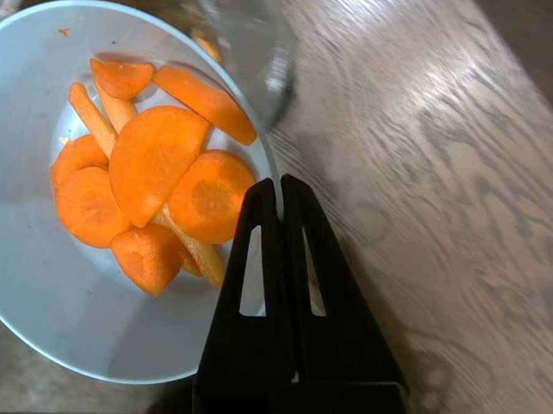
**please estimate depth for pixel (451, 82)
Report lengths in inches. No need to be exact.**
That's 22 inches.

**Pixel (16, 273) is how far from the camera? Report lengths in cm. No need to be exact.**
Close to 14 centimeters.

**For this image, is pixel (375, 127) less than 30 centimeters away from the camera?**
no

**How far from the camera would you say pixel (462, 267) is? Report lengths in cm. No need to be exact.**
Approximately 63 centimeters.

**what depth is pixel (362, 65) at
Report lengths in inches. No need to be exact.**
About 22 inches.

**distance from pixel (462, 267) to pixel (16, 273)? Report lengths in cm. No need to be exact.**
I get 62 centimeters.

